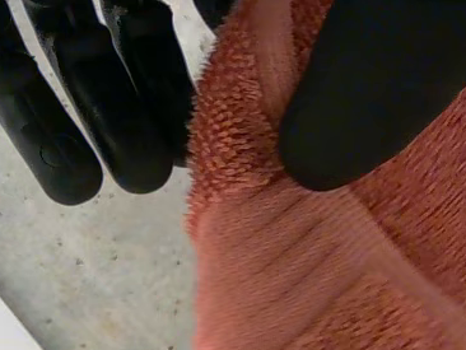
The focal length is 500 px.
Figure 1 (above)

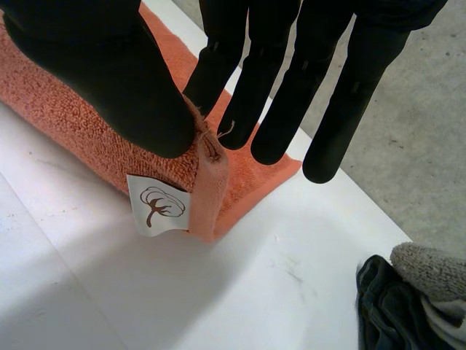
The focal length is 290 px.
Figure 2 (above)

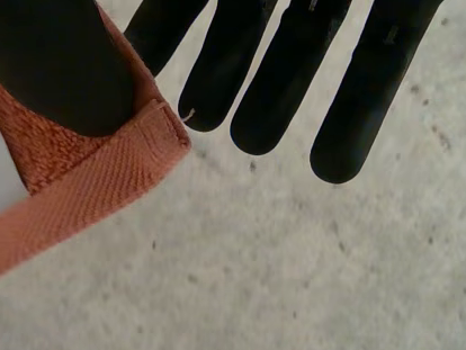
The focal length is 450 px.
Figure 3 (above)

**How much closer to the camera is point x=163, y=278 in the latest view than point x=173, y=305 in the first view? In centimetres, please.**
7.5cm

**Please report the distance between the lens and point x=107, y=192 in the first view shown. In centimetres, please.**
59.3cm

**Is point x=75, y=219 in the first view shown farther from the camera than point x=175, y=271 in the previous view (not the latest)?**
yes

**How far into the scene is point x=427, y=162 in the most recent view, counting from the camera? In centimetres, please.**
52.1cm

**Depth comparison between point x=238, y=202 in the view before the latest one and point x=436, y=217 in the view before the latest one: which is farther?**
point x=436, y=217 in the view before the latest one

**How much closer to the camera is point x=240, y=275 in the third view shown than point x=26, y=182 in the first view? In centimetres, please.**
14.8cm

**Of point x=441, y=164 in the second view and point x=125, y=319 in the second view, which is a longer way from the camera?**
point x=441, y=164 in the second view

